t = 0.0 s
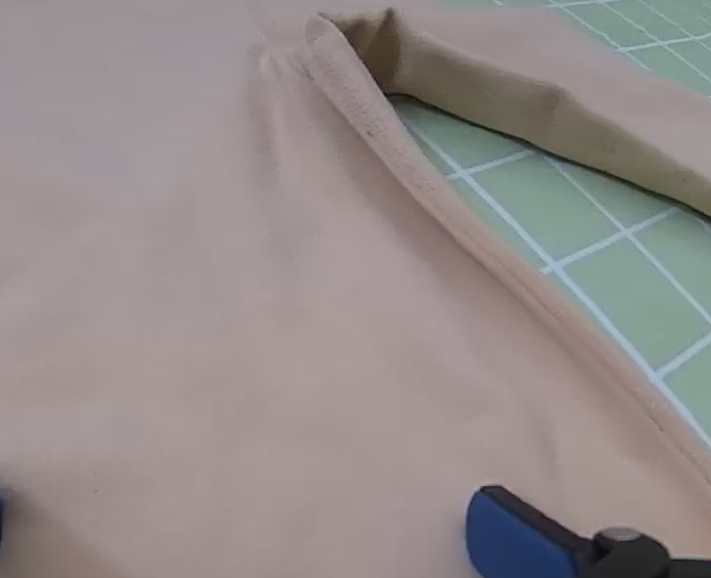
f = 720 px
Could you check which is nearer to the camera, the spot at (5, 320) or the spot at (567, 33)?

The spot at (5, 320)

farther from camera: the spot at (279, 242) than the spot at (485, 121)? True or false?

False

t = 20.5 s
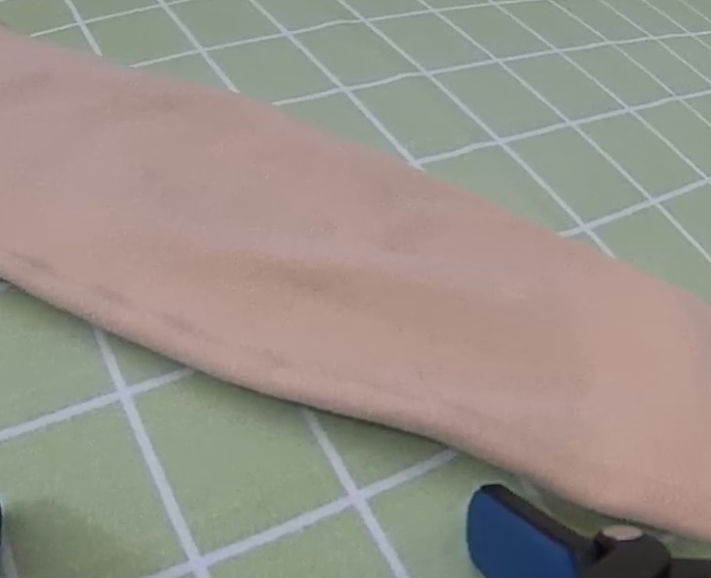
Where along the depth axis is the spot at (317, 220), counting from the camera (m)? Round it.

0.21 m

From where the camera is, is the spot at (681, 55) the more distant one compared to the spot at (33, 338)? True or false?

True

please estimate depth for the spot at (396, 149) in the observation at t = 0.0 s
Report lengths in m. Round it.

0.21 m

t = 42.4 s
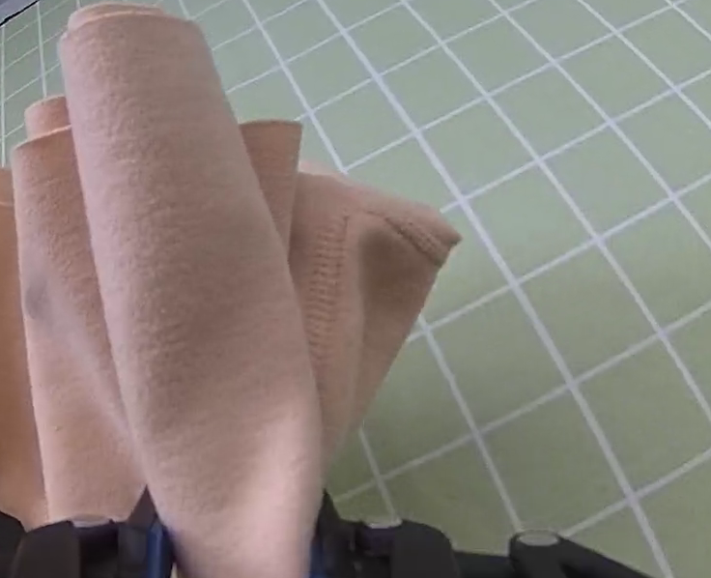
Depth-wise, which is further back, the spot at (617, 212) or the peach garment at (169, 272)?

The spot at (617, 212)

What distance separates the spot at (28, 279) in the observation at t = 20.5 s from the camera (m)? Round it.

0.17 m

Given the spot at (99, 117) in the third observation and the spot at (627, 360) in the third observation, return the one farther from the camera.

The spot at (627, 360) in the third observation

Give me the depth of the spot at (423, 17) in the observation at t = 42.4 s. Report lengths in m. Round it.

0.37 m

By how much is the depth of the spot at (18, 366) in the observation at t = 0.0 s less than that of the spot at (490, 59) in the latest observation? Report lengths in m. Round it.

0.18 m

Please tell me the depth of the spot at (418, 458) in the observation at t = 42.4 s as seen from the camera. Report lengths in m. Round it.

0.25 m

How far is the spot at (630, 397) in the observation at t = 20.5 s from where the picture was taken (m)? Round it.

0.18 m

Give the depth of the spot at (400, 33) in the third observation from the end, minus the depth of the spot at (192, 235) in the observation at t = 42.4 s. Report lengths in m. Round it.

0.13 m

